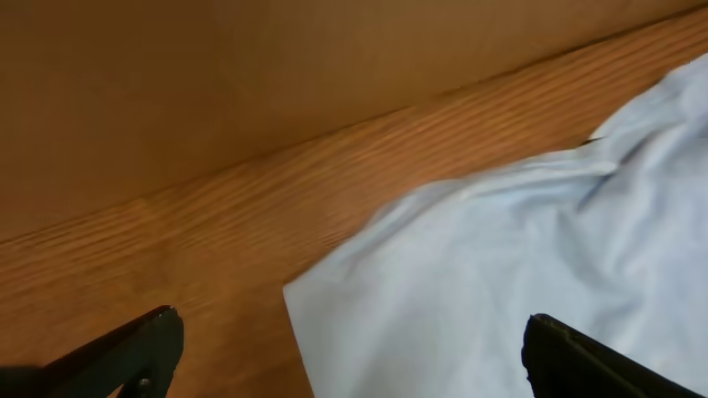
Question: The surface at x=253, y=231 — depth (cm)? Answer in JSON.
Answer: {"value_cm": 29.5}

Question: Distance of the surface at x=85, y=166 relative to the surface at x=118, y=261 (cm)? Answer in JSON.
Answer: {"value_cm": 9.3}

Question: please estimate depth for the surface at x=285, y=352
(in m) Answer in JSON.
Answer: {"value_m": 0.264}

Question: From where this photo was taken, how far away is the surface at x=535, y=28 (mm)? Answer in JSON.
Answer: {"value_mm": 280}

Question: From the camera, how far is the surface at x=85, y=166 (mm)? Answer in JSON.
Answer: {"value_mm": 234}

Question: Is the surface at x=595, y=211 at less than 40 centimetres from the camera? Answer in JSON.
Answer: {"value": true}

